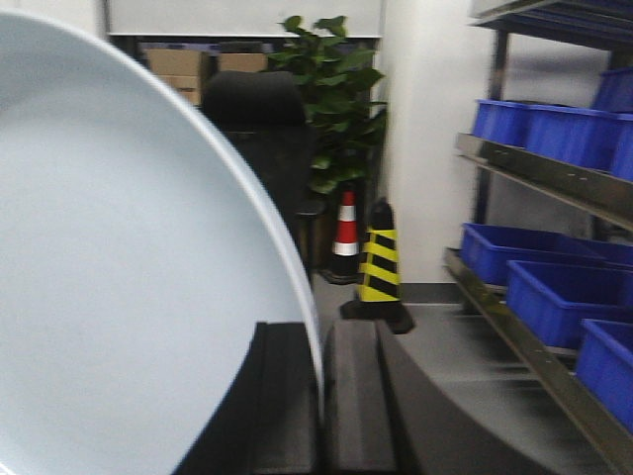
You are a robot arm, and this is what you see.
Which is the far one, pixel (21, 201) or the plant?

plant

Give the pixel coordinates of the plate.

(120, 268)

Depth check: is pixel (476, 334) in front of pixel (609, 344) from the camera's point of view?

No.

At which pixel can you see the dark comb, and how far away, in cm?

No dark comb visible.

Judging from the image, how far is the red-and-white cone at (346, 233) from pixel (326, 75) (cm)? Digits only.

84

